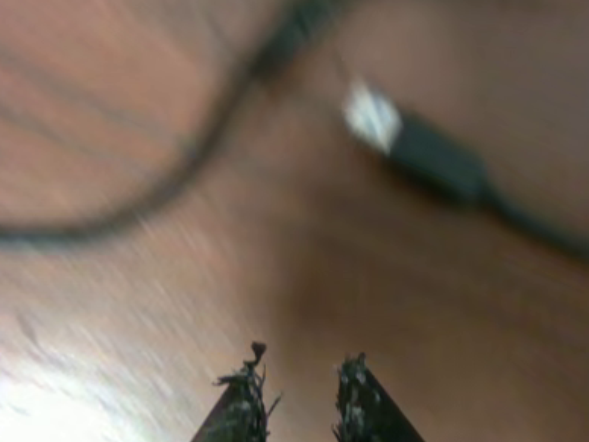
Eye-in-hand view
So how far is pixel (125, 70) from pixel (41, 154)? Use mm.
Around 30 millimetres.
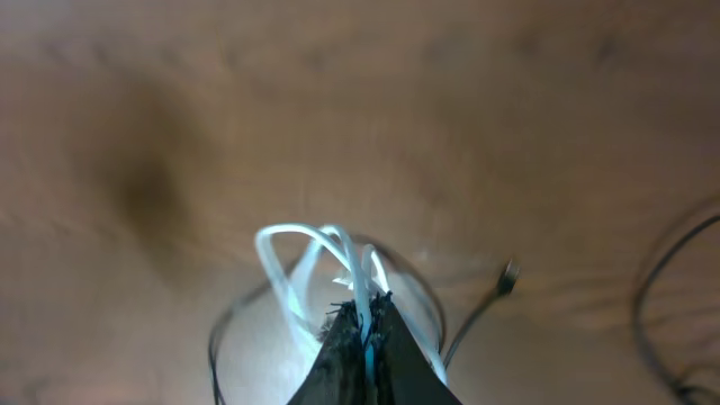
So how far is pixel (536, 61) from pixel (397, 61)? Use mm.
Around 145 millimetres.
